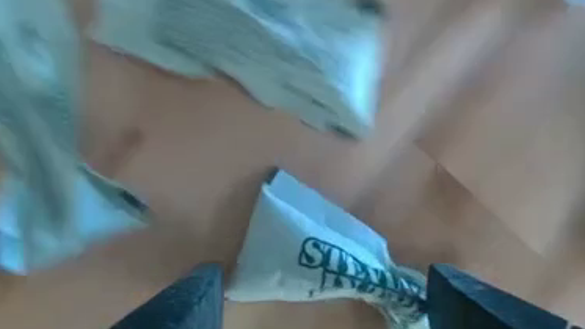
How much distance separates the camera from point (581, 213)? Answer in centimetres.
Depth: 12.8 cm.

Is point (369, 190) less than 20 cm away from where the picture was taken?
yes

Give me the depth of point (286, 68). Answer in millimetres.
Close to 113 mm.

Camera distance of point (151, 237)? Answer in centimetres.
I'd say 11.0 cm.

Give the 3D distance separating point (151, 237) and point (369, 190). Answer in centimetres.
5.0 cm or so.

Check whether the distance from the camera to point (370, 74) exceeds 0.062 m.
yes

